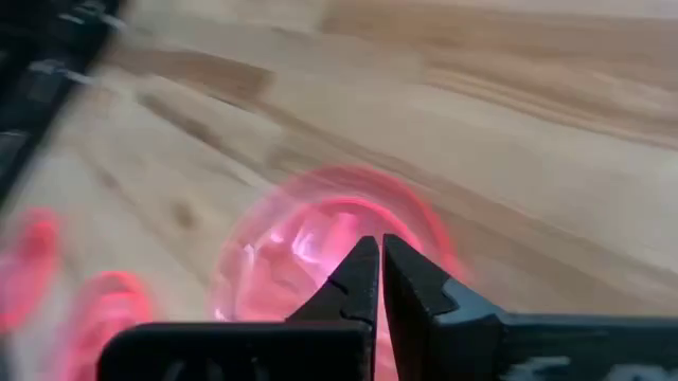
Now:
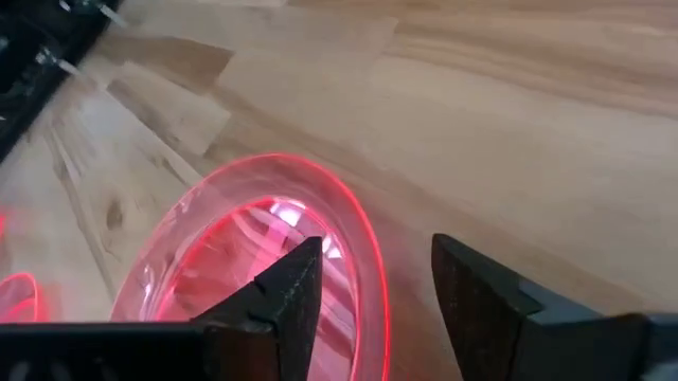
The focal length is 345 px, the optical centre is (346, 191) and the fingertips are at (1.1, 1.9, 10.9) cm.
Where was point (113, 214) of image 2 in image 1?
[182, 217]
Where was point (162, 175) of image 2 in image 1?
[228, 182]
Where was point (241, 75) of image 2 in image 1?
[285, 94]
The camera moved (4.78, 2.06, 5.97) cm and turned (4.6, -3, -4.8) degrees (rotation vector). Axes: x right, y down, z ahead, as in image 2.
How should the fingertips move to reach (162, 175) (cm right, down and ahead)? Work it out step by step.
Match in image 1: (228, 182)
Lens distortion: small
Corrected for the turn = (228, 182) rotated by (-4.6, 3, 4.8) degrees = (248, 201)
Parallax in x = 248 - 162 = 86 px
Pixels from centre = 248 - 346 = -98 px
Depth = (focal length × move right - pixels from centre × move ahead) / parallax = (345 × 4.78 - (-98) × 5.97) / 86 = (1649.1 - (-585.06)) / 86 = 2234.16 / 86 = 26.0 cm
Right of the camera = (x - centre x) × depth / focal length = (162 - 346) × 26.0 / 345 = -13.9 cm
Down from the camera = (y - centre y) × depth / focal length = (175 - 191) × 26.0 / 345 = -1.2 cm
From the fingertips = (right, down, depth) - fingertips = (-13.9, -1.2, 26.0) - (1.1, 1.9, 10.9) = (-15.0, -3.1, 15.1) cm
Would closing now pinch that exact spot? no
